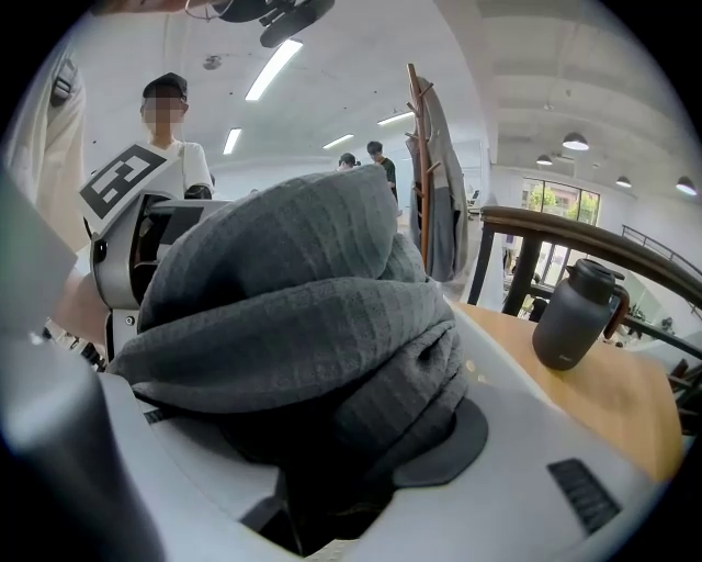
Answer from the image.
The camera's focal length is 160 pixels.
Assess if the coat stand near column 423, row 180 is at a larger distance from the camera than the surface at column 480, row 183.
No.
